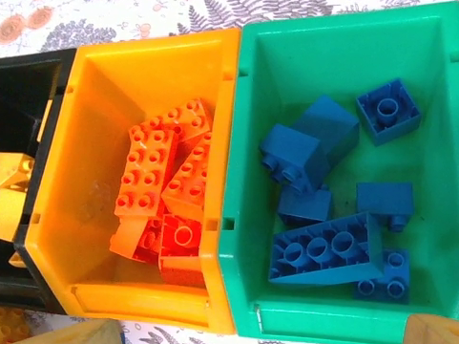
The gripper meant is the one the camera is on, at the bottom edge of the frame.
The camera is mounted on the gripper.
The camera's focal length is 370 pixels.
1. With a tolerance of 4 centimetres, is the gripper pointed at the green bin at (350, 316)? (Y/N)
N.
2. aim check on the orange-yellow bin at (83, 154), tolerance 4.8 centimetres
(Y/N)
N.
3. How far ahead of the fingertips is the orange-yellow bin at (83, 154), measured along the gripper's pointing direction, in centimeters? A rough figure will do.
17 centimetres.
